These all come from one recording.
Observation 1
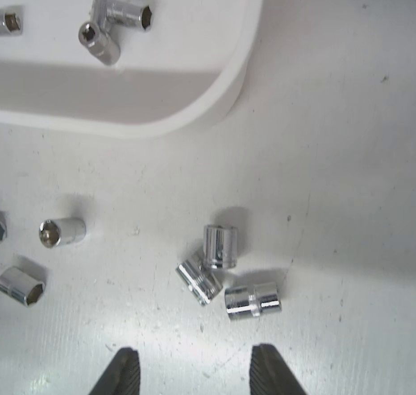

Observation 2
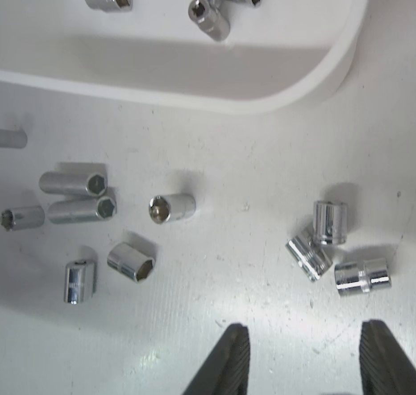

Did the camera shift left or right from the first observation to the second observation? left
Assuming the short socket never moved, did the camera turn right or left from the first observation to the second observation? left
